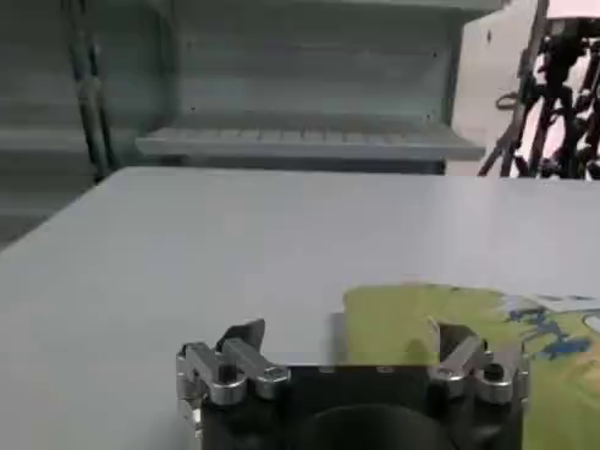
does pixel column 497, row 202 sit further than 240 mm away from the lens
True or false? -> true
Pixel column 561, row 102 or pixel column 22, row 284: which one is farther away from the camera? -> pixel column 561, row 102
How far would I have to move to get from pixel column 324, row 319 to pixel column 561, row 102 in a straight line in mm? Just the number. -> 1165
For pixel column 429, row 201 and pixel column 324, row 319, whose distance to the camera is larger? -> pixel column 429, row 201
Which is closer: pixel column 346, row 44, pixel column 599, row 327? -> pixel column 599, row 327
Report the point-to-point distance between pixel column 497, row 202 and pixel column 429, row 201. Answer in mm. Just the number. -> 92
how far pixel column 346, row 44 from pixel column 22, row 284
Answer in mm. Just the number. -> 1175
